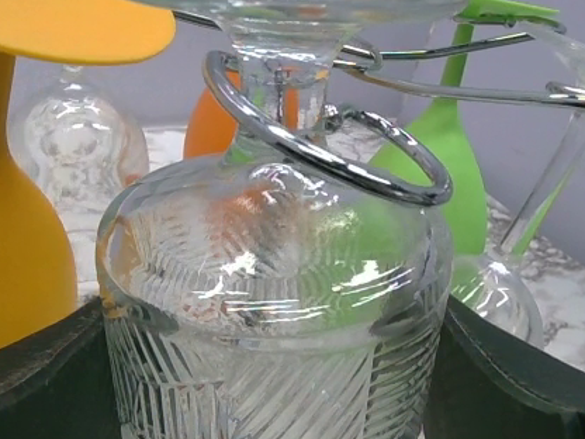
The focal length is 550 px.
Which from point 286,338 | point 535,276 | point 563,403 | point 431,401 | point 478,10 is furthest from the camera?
point 535,276

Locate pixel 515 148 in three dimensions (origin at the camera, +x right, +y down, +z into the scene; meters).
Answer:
(0.368, -0.117, 0.900)

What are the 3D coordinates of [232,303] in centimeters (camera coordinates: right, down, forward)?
(-1.0, 1.3, 8.9)

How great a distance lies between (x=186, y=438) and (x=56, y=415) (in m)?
0.022

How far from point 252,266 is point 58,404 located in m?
0.040

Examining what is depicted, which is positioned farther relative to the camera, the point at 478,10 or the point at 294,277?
the point at 478,10

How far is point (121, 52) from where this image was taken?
0.386ft

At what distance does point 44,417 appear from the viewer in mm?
88

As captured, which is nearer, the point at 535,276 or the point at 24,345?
the point at 24,345

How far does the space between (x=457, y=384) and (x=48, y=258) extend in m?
0.130

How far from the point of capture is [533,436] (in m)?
0.068

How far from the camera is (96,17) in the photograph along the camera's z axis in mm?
124

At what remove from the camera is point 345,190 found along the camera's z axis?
0.101 metres

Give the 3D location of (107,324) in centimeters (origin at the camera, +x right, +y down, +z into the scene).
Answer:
(-3.7, 2.1, 11.2)

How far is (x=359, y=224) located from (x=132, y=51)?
0.208 feet

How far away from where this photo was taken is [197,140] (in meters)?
0.316

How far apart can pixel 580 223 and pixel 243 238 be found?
2.826ft

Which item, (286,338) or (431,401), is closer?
(286,338)

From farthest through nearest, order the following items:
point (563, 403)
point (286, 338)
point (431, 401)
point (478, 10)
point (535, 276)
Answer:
point (535, 276) > point (478, 10) > point (431, 401) > point (286, 338) > point (563, 403)

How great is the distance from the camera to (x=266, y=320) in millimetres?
88

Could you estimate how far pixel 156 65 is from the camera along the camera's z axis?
29.38 inches

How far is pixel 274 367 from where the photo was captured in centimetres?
9.0

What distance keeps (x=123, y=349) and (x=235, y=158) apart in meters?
0.041
